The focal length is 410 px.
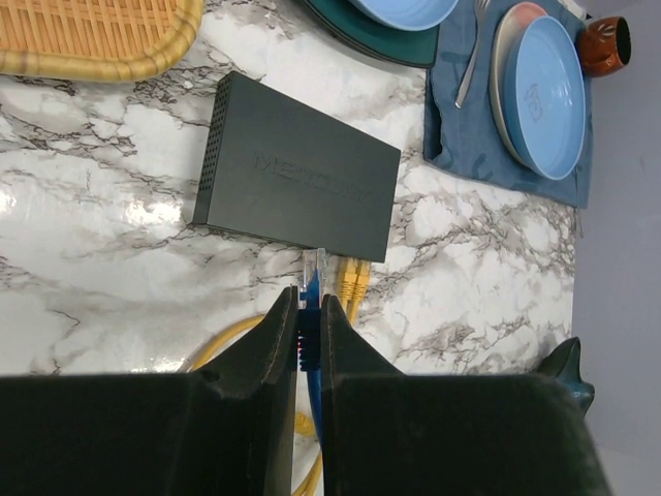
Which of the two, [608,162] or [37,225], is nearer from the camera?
[37,225]

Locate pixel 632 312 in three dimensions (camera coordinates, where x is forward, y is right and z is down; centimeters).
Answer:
(63.4, 47.5, 9.4)

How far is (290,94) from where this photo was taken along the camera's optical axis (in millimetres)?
307

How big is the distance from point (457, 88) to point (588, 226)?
16.16 inches

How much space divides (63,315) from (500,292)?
464 millimetres

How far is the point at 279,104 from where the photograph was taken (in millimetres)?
272

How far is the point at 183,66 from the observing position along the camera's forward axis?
0.256 m

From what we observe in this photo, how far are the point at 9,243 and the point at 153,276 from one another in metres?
0.073

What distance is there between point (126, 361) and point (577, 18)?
760mm

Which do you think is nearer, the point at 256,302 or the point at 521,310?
the point at 256,302

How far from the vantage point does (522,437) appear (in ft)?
0.111

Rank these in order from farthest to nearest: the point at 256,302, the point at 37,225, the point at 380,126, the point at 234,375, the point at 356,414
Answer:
the point at 380,126
the point at 256,302
the point at 37,225
the point at 234,375
the point at 356,414

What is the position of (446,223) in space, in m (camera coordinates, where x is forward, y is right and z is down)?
(0.435, 0.122, -0.032)

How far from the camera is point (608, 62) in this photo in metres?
0.585

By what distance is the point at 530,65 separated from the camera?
0.506m

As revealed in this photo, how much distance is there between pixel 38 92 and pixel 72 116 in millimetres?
18

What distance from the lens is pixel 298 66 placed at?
31.1cm

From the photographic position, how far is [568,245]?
0.640 m

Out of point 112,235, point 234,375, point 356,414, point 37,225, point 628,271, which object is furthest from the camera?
point 628,271

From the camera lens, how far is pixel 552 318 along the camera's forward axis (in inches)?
24.04

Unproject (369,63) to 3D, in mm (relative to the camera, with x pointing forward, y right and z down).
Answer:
(357, 32, -168)

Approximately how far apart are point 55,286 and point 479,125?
0.425 m

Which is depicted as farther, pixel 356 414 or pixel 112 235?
pixel 112 235
